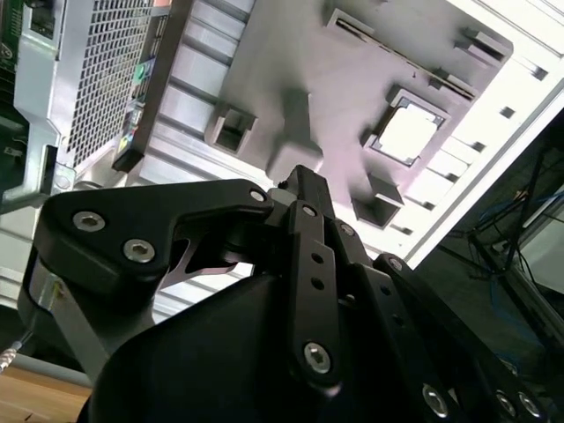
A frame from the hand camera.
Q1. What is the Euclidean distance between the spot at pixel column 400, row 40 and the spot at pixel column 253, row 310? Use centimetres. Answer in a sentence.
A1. The Euclidean distance from the spot at pixel column 400, row 40 to the spot at pixel column 253, row 310 measures 29.8 cm.

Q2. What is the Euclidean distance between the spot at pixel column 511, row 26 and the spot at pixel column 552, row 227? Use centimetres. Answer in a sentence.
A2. The Euclidean distance from the spot at pixel column 511, row 26 to the spot at pixel column 552, row 227 measures 120.9 cm.

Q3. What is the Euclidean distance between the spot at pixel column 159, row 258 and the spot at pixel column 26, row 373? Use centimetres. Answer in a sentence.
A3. The Euclidean distance from the spot at pixel column 159, row 258 to the spot at pixel column 26, row 373 measures 107.5 cm.

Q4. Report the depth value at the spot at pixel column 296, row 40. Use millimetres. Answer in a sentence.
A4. Relative to the camera, the spot at pixel column 296, row 40 sits at a depth of 303 mm.

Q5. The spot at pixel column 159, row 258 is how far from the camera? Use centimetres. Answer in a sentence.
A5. Looking through the camera, the spot at pixel column 159, row 258 is about 7.7 cm away.

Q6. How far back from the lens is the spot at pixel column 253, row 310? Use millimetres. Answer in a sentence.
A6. The estimated depth of the spot at pixel column 253, row 310 from the camera is 79 mm.

